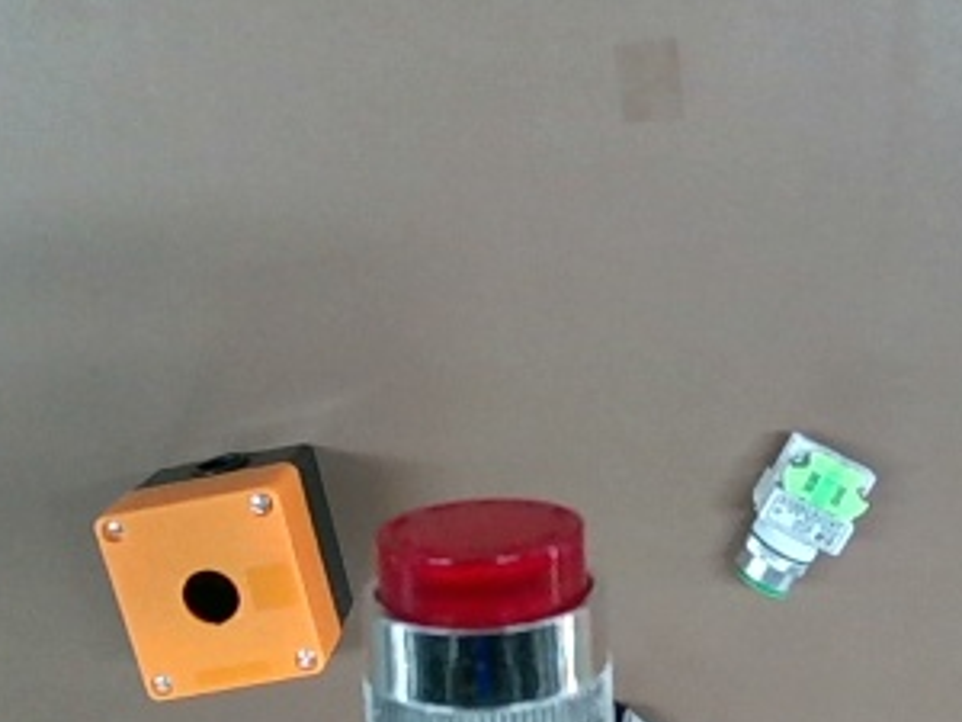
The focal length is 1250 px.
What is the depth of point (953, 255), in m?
0.493
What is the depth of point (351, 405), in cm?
51.1
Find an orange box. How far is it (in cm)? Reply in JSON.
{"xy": [222, 550], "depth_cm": 46.2}
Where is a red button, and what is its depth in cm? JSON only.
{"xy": [485, 559], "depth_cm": 12.6}
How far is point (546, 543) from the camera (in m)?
0.130
